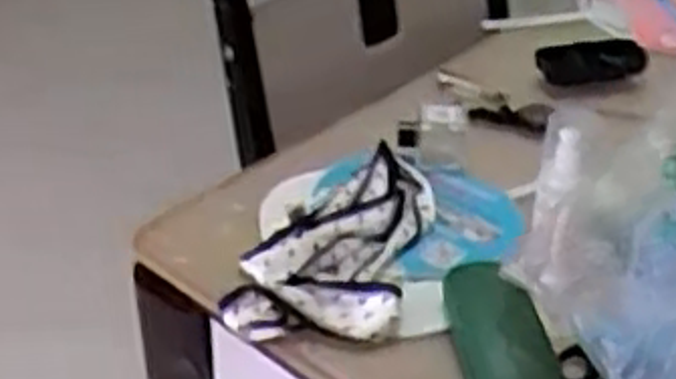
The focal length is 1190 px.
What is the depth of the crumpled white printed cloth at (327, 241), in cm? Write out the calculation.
Endpoints: (246, 339), (421, 174)
True size ≈ 20.3 cm
Apparent size = √((421 − 246)² + (339 − 174)²) = 241 px
Distance = focal length × true size / apparent size = 1190 × 20.3 / 241 = 100.2 cm
